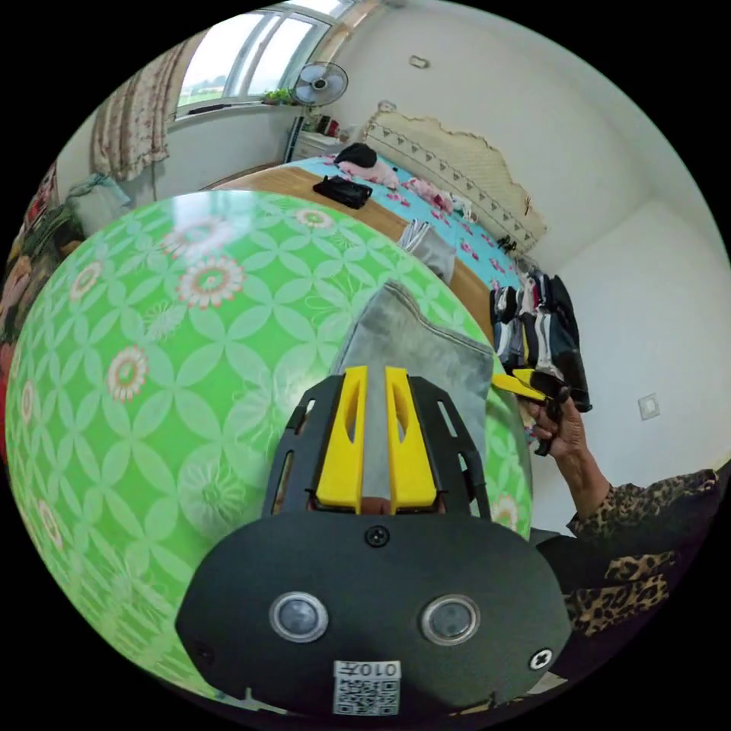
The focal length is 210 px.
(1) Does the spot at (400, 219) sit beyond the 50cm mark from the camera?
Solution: Yep
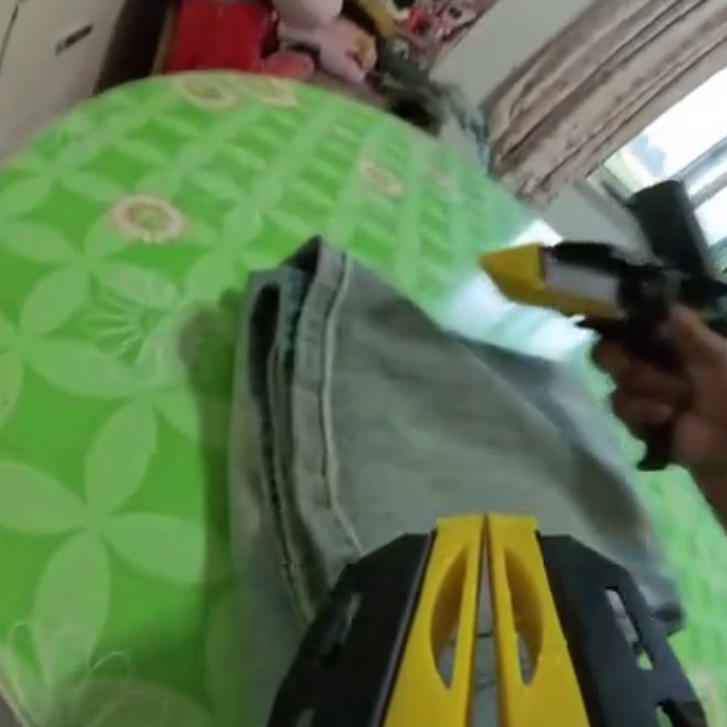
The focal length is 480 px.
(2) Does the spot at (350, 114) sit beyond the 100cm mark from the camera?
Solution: Nope
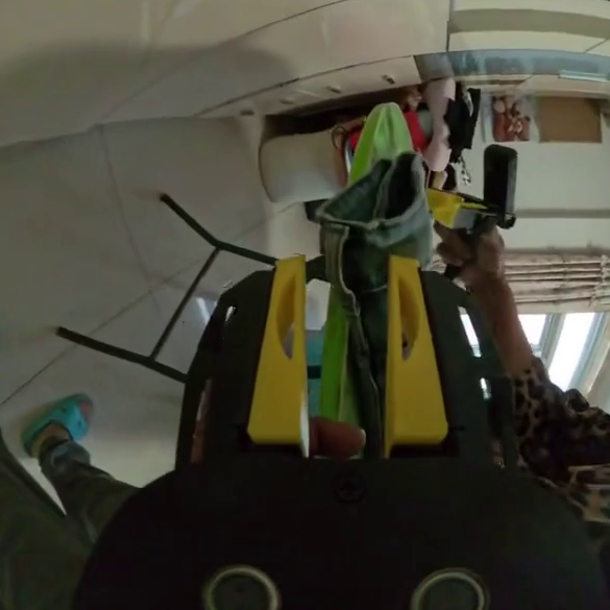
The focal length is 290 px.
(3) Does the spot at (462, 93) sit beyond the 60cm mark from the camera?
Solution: Yep
